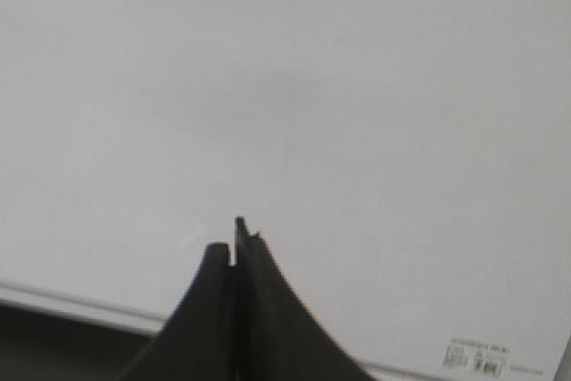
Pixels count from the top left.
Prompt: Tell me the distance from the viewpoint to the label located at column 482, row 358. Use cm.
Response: ~45.6 cm

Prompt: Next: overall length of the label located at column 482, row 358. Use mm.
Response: ~48 mm

